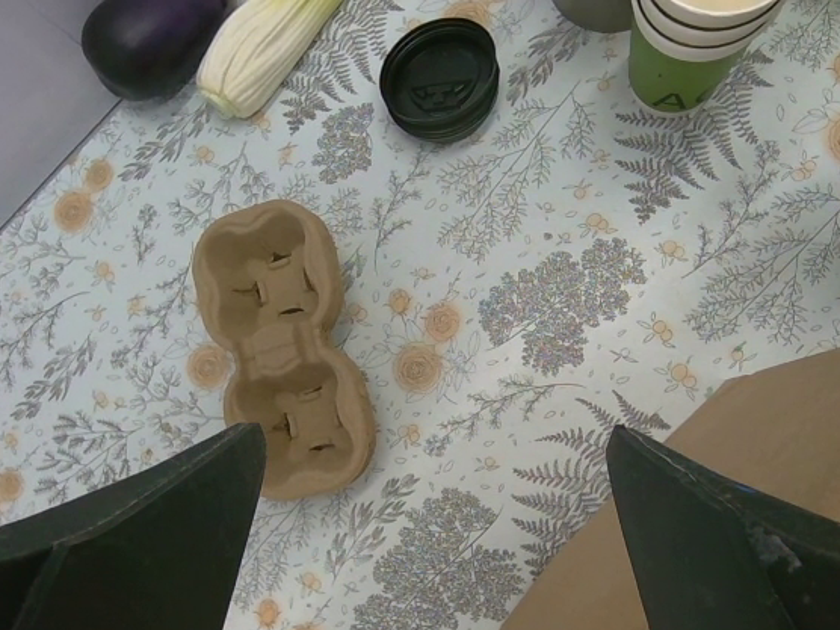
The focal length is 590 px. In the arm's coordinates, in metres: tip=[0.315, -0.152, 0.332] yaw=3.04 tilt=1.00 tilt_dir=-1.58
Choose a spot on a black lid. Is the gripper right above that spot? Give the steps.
Black lid: pixel (441, 71)
Going straight down, the gripper lands at: (503, 437)
Offset right in the picture: about -0.042 m
Offset up in the picture: about 0.283 m
Picture right, in the arm's axes = (cos(yaw), sin(yaw)) = (cos(3.04), sin(3.04)) = (-0.995, 0.101)
Picture up, in the arm's axes = (-sin(yaw), cos(yaw)) = (-0.101, -0.995)
Move = offset right * picture right + offset up * picture up = -0.042 * (-0.995, 0.101) + 0.283 * (-0.101, -0.995) = (0.013, -0.286) m
Goal = tip + move = (0.315, -0.152) + (0.013, -0.286) = (0.328, -0.438) m
Distance to move = sqrt(0.013^2 + (-0.286)^2) = 0.286 m
Lined up (within 0.02 m)? 0.286 >= 0.02, so no
